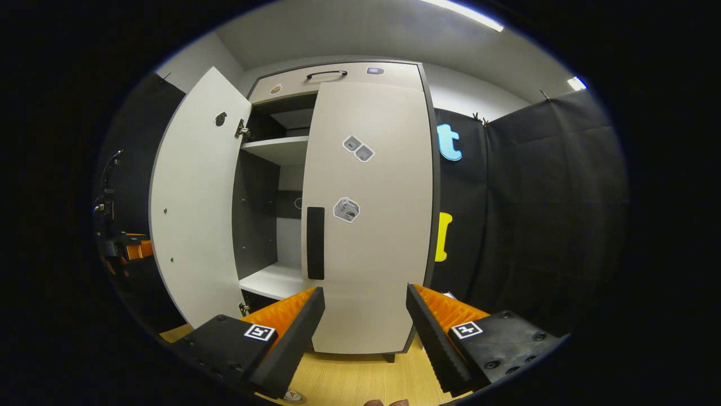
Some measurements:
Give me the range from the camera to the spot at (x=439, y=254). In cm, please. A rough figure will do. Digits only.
102
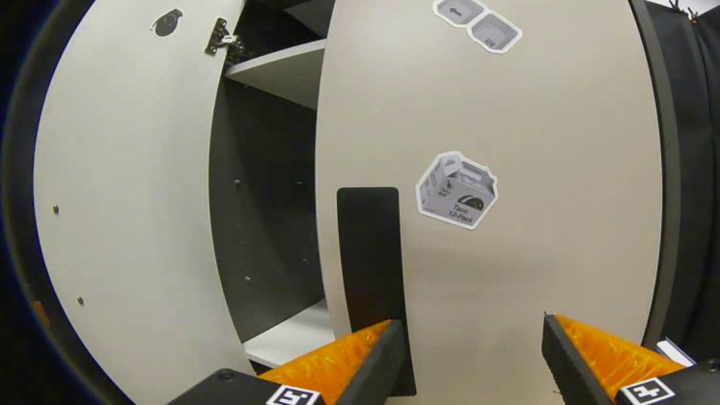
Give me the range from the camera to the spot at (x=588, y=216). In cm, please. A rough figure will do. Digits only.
16
